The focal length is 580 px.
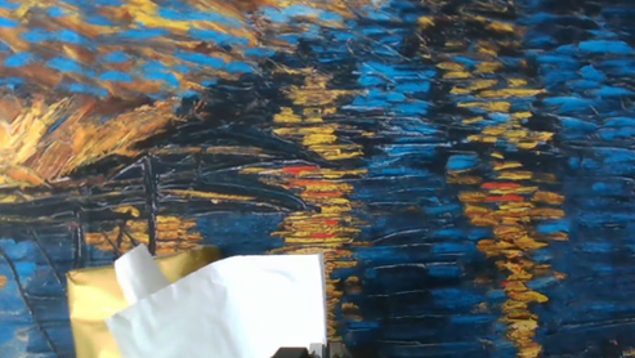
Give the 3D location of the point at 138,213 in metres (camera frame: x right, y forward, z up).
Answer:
(-0.128, 0.423, -0.025)

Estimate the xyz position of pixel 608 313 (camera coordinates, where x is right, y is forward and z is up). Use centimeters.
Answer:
(20.4, 40.2, -9.4)

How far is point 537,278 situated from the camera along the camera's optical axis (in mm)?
407

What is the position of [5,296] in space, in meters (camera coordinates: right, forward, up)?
(-0.219, 0.417, -0.083)

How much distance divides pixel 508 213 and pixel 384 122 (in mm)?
110

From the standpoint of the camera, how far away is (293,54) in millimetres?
434

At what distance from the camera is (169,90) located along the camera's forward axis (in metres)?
0.434

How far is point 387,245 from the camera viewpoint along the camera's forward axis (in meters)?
0.413

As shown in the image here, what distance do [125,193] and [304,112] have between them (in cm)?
14.2

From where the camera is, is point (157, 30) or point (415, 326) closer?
point (415, 326)

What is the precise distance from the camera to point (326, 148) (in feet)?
1.392

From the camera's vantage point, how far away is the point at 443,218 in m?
0.414

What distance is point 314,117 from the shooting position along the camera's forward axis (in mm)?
428

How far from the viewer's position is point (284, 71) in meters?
0.433

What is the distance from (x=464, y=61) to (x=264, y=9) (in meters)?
0.153

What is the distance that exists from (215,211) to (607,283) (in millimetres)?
283

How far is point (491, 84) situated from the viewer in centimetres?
42.6

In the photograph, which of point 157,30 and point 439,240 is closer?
point 439,240

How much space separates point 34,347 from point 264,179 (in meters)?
0.198

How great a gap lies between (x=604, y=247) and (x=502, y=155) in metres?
0.097
